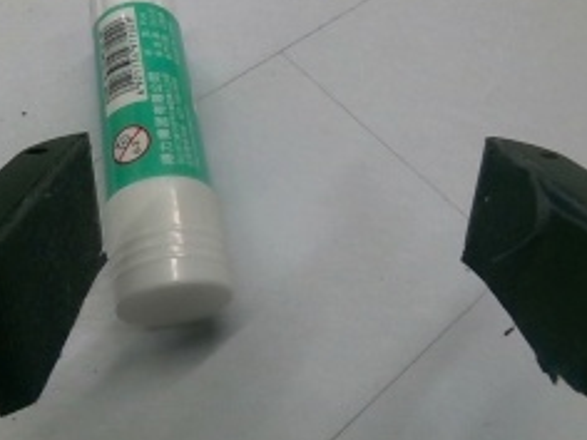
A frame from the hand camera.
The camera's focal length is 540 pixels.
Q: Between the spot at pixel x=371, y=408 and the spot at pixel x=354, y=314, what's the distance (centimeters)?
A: 2.2 centimeters
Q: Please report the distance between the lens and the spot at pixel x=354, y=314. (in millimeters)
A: 131 millimeters
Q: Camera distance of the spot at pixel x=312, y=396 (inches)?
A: 4.8 inches
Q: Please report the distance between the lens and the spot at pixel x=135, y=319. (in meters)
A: 0.111 meters
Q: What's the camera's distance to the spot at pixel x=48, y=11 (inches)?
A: 6.6 inches
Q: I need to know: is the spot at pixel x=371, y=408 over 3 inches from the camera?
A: yes
